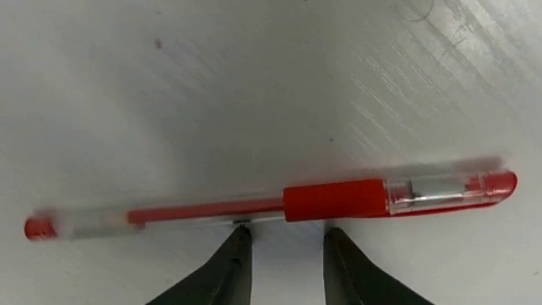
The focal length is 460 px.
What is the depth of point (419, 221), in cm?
14.3
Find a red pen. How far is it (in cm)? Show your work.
Position in the image: (375, 198)
Endpoints: (26, 222), (515, 189)
Apparent size = √((515 − 26)² + (222 − 189)²) = 490 px
True size ≈ 15.0 cm
Depth = focal length × true size / apparent size = 460 × 15.0 / 490 = 14.1 cm
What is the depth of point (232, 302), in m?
0.086
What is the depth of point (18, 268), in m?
0.161
